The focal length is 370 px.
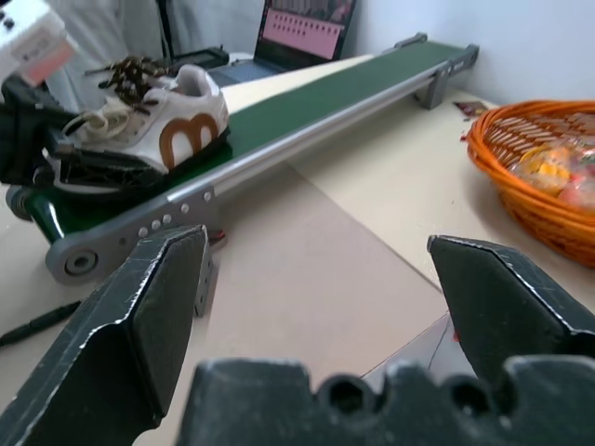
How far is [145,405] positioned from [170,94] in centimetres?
27.2

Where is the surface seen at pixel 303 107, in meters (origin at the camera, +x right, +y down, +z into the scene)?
(0.010, -0.131, 0.426)

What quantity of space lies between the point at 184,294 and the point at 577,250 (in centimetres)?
35.2

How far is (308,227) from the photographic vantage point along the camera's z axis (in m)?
0.37

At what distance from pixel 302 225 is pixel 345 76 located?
24.9cm

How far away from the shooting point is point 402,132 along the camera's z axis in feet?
1.72

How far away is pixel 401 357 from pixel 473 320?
0.20 metres

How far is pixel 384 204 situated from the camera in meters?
0.40

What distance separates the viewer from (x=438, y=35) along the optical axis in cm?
66.5

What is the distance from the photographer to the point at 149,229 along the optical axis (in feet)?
0.91

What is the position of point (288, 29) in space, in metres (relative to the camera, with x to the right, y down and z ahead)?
(-0.016, -0.485, 0.929)

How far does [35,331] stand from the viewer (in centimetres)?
26.9

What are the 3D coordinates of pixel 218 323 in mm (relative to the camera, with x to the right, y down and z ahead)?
(-59, 80, 283)

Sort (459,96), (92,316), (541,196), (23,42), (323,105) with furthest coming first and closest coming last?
(459,96) > (323,105) > (541,196) > (23,42) > (92,316)

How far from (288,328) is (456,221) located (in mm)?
212

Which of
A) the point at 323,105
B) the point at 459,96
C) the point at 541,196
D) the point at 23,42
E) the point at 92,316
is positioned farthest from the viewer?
the point at 459,96

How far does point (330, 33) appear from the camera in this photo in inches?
32.65

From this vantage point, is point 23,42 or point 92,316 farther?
point 23,42

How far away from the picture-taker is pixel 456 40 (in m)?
0.64

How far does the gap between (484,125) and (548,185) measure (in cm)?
9.4

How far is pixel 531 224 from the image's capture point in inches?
13.59

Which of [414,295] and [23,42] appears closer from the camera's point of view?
[23,42]

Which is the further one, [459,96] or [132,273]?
[459,96]
